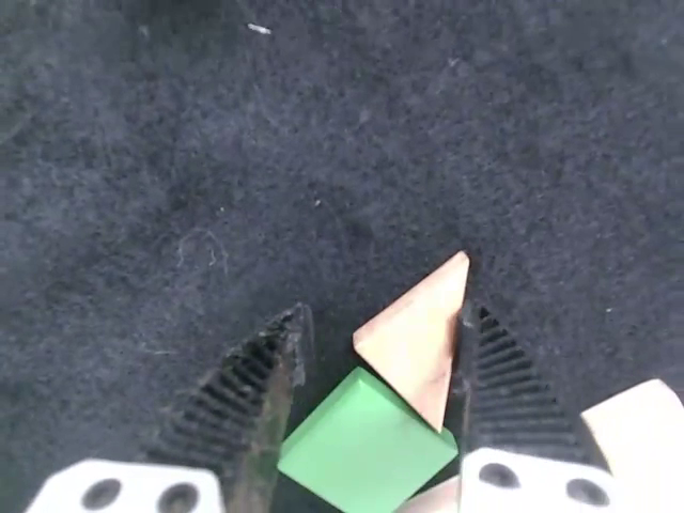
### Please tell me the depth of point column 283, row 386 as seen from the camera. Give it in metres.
Point column 283, row 386 sits about 0.108 metres away.

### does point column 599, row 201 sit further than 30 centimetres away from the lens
nope

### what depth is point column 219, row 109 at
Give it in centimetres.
About 11.4 centimetres.

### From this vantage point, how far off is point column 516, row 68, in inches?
Roughly 4.4 inches.

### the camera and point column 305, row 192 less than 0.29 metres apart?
yep

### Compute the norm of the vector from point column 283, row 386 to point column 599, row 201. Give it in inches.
The distance is about 3.5 inches.

